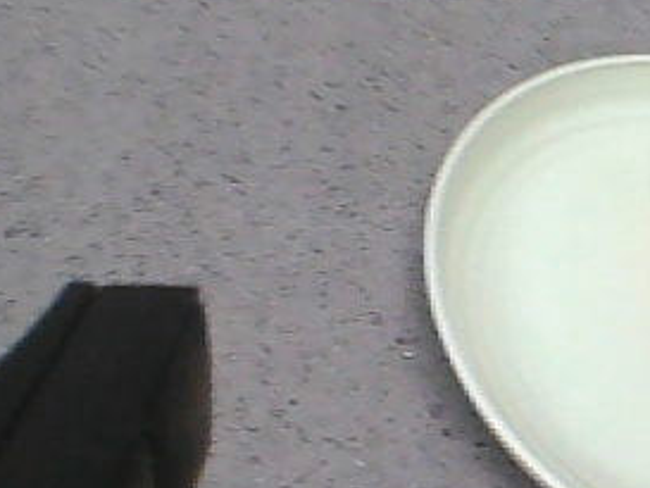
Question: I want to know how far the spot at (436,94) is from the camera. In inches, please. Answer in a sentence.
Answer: The depth of the spot at (436,94) is 17.0 in.

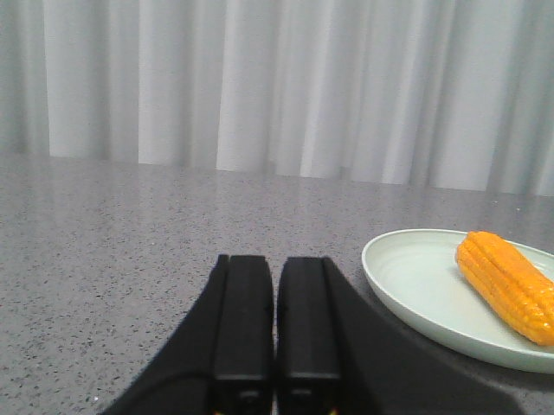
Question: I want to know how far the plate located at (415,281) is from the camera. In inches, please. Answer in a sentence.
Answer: The depth of the plate located at (415,281) is 14.7 in.

